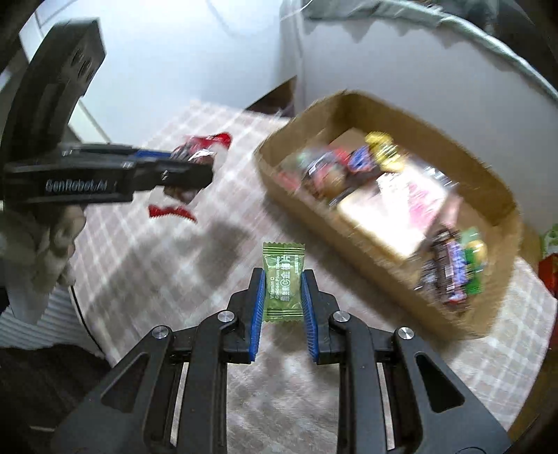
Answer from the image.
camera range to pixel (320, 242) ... 8.3 inches
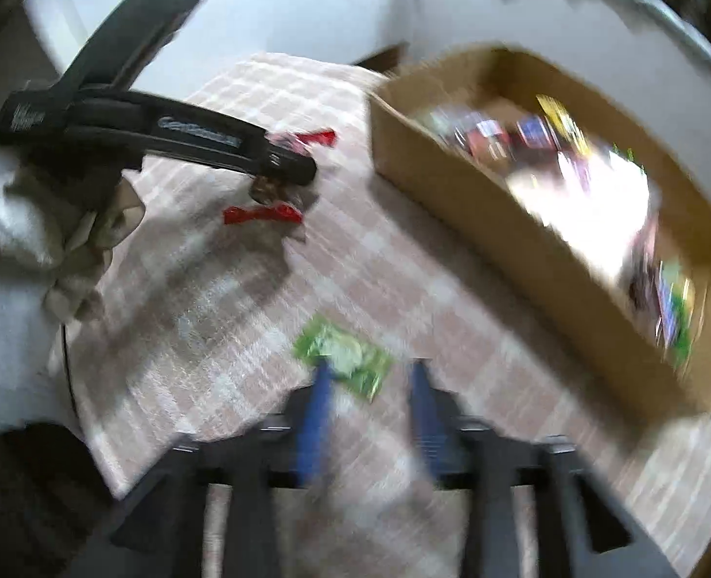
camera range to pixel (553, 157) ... 5.5 inches
